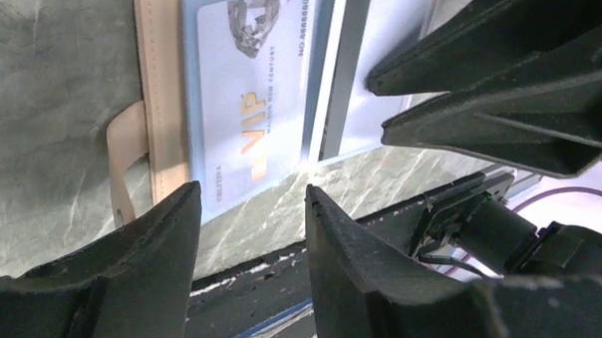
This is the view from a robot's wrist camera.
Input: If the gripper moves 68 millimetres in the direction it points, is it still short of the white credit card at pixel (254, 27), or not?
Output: no
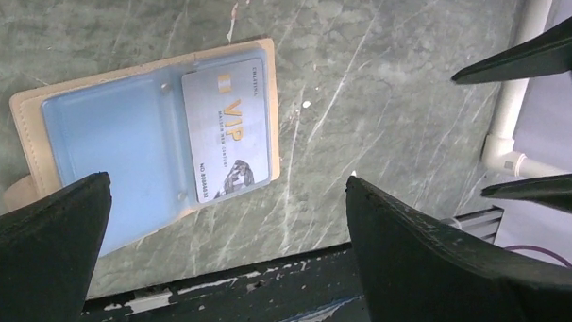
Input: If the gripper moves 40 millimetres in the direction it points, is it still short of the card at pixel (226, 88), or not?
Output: yes
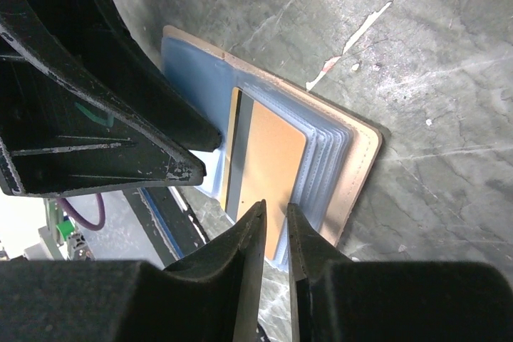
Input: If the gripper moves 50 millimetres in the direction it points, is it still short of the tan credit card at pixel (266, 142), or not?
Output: no
